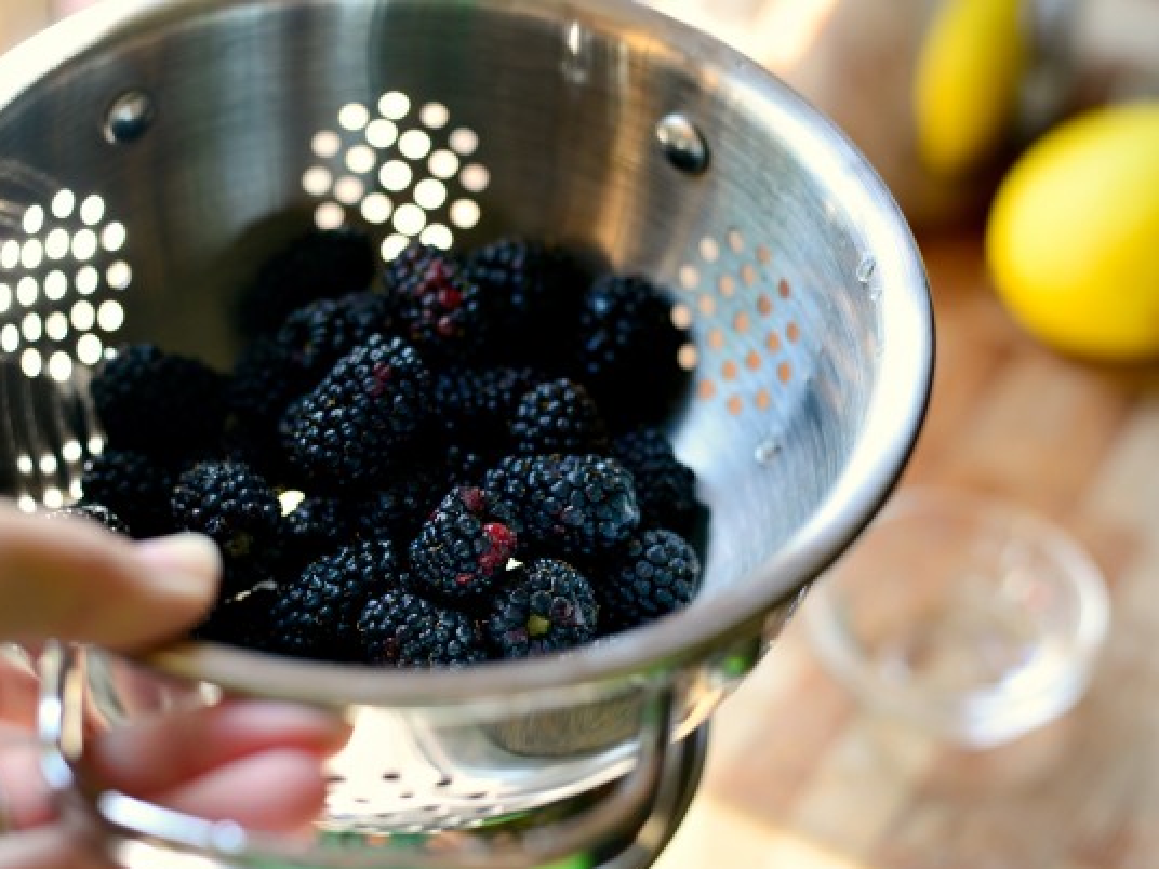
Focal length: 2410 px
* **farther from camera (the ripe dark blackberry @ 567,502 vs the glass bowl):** The glass bowl
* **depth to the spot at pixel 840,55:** 56.6cm
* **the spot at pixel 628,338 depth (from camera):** 39.8cm
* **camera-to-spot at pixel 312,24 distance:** 39.4cm
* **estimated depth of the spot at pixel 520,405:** 39.4cm
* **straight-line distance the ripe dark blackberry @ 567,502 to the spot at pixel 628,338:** 4.2cm
